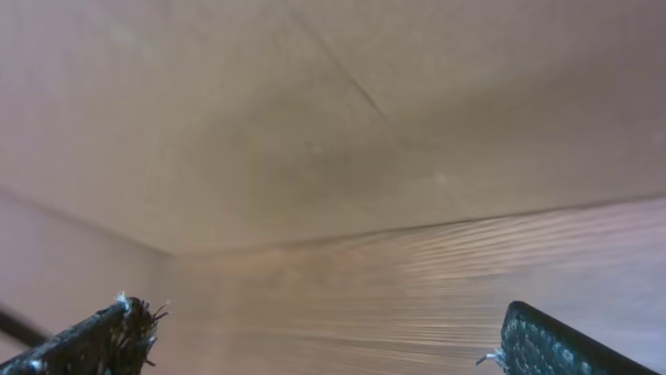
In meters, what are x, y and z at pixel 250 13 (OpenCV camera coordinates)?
(-0.061, -0.127, 0.259)

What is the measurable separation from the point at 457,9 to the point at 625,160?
236 mm

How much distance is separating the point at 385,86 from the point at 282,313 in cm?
47.2

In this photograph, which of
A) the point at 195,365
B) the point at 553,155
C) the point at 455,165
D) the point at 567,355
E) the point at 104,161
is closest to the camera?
the point at 567,355

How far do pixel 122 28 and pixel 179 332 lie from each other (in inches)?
28.32

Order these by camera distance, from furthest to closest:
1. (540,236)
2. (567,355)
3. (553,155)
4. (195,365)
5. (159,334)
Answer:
(159,334)
(195,365)
(540,236)
(553,155)
(567,355)

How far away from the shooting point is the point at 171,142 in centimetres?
43.7

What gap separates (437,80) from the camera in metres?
0.287

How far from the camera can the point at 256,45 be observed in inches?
11.17

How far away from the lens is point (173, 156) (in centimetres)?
47.2

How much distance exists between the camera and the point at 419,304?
1.580 feet

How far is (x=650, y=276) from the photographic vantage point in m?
0.346

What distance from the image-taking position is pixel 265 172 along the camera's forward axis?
46.8 cm

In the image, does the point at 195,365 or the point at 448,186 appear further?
the point at 195,365

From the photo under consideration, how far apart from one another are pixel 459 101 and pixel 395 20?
0.317 feet

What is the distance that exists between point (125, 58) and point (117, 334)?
1.033ft

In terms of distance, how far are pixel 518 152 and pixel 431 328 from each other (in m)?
0.247

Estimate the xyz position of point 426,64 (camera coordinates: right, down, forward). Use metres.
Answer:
(0.072, -0.095, 0.274)

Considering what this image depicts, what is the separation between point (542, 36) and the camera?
0.239 meters

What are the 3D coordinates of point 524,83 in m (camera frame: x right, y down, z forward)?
(0.148, -0.081, 0.274)

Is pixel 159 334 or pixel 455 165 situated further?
pixel 159 334

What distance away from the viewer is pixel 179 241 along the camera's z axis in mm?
834

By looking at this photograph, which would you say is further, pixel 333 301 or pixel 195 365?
pixel 195 365
